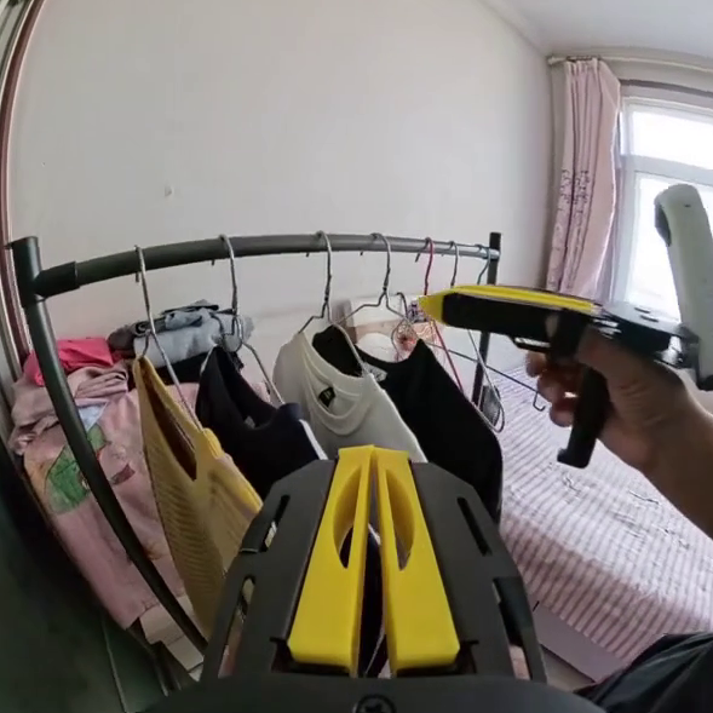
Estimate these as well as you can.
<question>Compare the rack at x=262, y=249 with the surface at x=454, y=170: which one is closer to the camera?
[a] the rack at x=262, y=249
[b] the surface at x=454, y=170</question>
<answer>a</answer>
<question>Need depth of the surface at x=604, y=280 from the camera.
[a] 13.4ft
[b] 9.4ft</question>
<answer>b</answer>
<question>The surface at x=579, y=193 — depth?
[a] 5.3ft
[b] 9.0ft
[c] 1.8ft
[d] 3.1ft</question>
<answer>b</answer>
